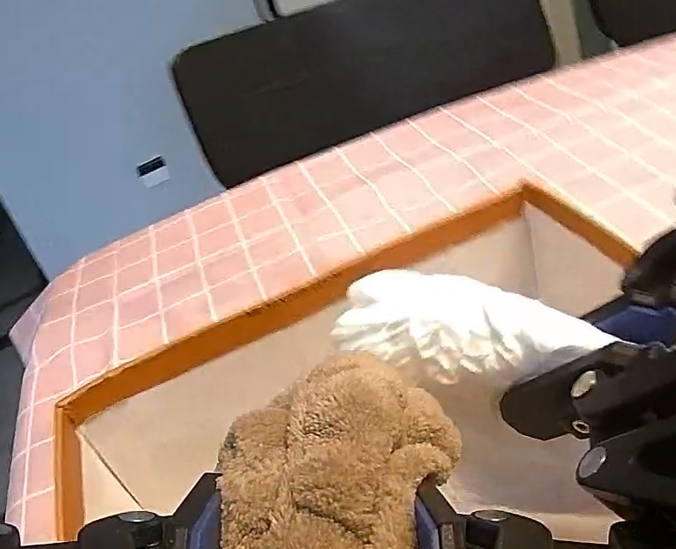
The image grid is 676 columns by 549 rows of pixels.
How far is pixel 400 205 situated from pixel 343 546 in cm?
41.2

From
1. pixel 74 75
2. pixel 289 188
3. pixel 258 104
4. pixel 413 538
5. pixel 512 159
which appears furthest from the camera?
pixel 74 75

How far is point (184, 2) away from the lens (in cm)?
171.9

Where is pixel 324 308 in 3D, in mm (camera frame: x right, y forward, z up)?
(-5, 265, -14)

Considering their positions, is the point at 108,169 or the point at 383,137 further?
the point at 108,169

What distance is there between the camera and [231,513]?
0.13 m

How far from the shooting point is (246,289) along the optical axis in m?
0.48

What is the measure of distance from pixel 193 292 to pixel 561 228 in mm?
319

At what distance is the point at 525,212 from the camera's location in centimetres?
26.9

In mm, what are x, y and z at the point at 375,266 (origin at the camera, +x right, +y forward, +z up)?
(15, 269, 3)

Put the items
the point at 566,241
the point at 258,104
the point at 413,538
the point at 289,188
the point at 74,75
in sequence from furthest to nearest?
the point at 74,75
the point at 258,104
the point at 289,188
the point at 566,241
the point at 413,538

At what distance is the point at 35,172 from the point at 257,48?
4.700ft

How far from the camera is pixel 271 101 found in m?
0.66

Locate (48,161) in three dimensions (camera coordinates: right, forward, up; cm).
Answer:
(-86.0, 182.2, 35.0)

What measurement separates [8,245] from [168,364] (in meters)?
2.95

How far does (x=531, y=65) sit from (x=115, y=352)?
1.787 ft

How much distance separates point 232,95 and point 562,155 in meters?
0.34

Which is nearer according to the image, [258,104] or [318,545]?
[318,545]

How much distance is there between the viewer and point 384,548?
115mm

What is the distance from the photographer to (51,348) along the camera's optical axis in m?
0.49

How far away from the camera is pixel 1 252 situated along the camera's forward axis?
2.75 meters

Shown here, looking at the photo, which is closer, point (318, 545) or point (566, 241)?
point (318, 545)

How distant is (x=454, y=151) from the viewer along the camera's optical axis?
56.3 cm
